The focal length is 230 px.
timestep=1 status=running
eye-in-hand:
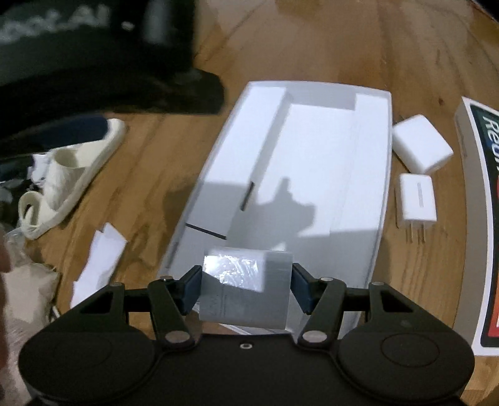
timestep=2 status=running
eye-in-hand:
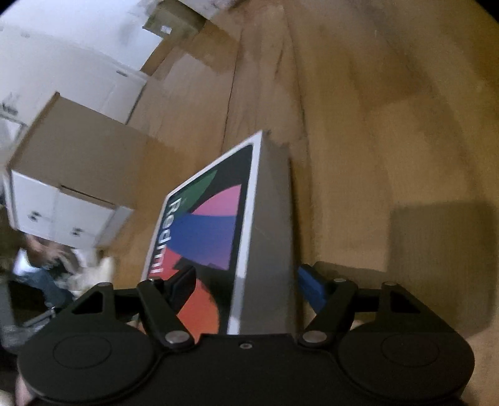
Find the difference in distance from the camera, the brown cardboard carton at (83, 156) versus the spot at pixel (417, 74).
341mm.
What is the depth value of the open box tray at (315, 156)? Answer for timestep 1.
204mm or so.
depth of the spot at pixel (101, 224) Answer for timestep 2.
544mm, roughly.
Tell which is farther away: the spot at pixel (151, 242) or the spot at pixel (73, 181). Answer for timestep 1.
The spot at pixel (73, 181) is further away.
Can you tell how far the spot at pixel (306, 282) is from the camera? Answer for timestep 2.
Close to 111mm.
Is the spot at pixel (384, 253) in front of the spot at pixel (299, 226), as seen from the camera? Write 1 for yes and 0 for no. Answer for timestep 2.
1
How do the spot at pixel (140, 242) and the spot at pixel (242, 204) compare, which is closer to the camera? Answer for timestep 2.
It's the spot at pixel (242, 204).
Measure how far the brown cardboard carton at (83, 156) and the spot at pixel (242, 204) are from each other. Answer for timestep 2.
That's roughly 554mm.
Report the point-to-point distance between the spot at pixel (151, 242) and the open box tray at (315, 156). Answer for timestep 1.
It's about 192mm.
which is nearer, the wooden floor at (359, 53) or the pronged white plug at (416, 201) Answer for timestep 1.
Going with the pronged white plug.
